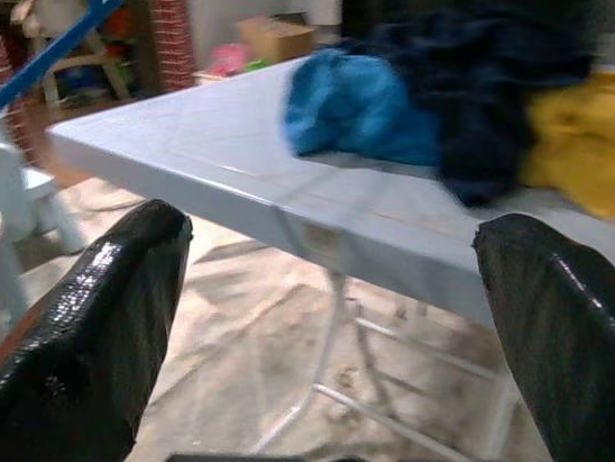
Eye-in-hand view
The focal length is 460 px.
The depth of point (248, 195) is 0.364 m.
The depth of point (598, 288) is 0.070 m.
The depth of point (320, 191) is 0.360 m.
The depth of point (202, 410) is 1.014 m.
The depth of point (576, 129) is 0.371 m.
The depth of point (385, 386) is 1.066 m.
